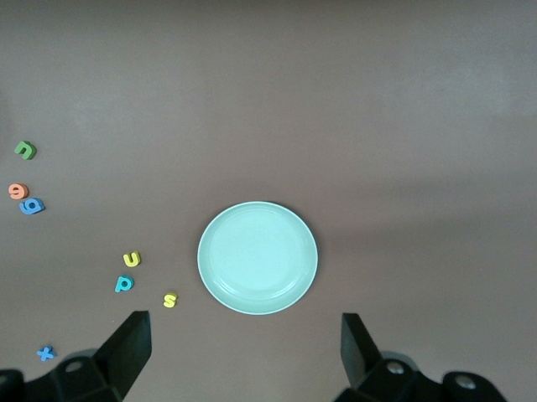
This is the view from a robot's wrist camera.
how far in front of the tool tip is the blue plate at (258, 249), along the approach
Answer:
Roughly 38.4 centimetres ahead of the tips.
